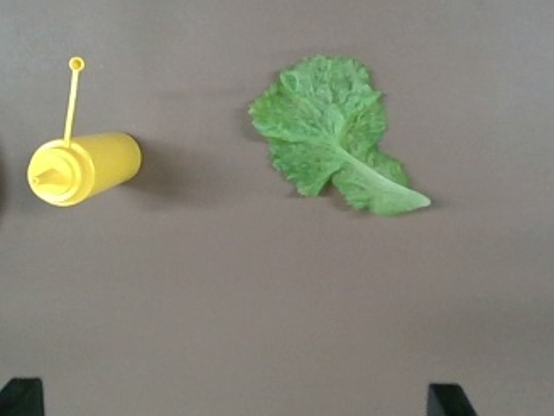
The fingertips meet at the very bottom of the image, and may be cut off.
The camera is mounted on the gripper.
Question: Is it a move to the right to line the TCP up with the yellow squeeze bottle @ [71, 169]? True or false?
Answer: False.

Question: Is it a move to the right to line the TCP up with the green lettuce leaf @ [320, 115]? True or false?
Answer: True.

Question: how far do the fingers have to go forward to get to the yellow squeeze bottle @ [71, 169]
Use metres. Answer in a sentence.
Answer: Looking down the gripper's axis, the fingertips are behind the yellow squeeze bottle @ [71, 169] by 0.292 metres.

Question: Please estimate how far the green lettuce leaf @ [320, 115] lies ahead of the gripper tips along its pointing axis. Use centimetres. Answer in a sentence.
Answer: For the fingertips to be even with the green lettuce leaf @ [320, 115], the arm must advance 41.9 centimetres.

